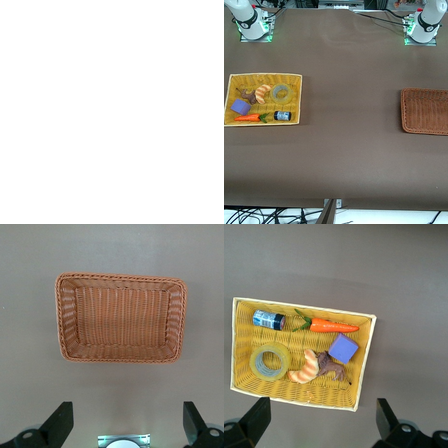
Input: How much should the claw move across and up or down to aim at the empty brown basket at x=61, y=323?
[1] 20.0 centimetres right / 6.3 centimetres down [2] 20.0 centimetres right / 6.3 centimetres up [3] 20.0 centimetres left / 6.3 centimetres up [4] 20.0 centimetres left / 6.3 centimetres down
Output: [3] 20.0 centimetres left / 6.3 centimetres up
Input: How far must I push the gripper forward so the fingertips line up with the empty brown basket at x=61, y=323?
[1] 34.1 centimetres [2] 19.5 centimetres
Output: [1] 34.1 centimetres
